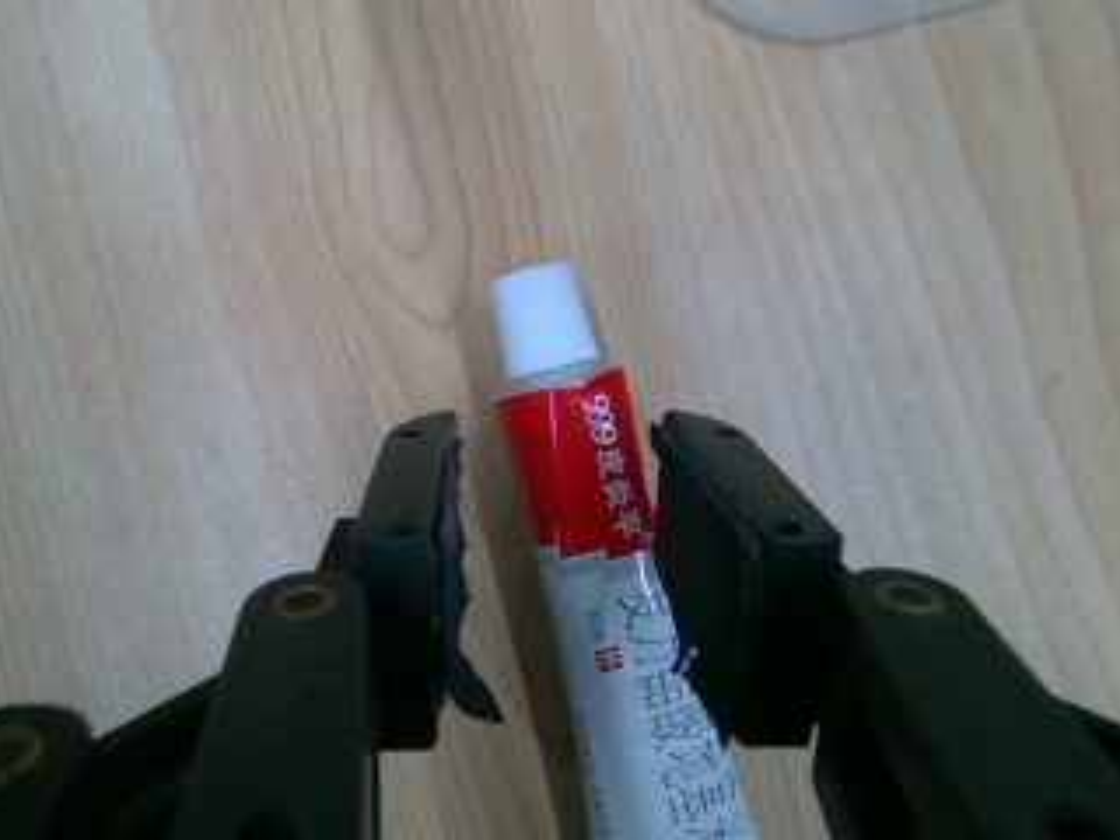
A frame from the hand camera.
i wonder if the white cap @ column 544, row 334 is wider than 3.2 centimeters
no

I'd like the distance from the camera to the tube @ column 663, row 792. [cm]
Along the camera's viewing axis, the tube @ column 663, row 792 is 11.1 centimeters out.

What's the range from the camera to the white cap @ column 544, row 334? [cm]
The camera is separated from the white cap @ column 544, row 334 by 11.7 centimeters.

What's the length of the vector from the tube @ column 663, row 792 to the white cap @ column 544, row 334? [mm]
The segment joining the tube @ column 663, row 792 and the white cap @ column 544, row 334 has a length of 70 millimeters.

